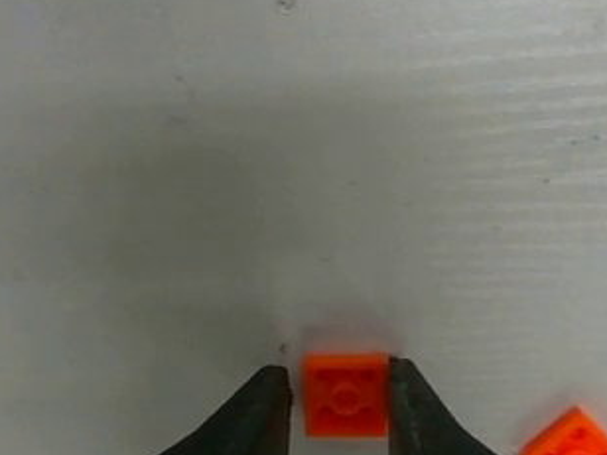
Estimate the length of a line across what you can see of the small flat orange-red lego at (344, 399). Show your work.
True size ≈ 1.6 cm
Edges: (344, 353), (344, 436)
Size in the image = 436 − 353 = 83 px
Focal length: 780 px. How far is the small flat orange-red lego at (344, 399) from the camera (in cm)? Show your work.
Distance = focal length × true size ÷ size in the image = 780 × 1.6 ÷ 83 = 15.0 cm
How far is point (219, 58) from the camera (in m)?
0.134
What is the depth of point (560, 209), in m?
0.143
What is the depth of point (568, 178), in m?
0.141
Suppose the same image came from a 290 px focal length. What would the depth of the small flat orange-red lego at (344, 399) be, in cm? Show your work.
Distance = focal length × true size ÷ size in the image = 290 × 1.6 ÷ 83 = 5.6 cm
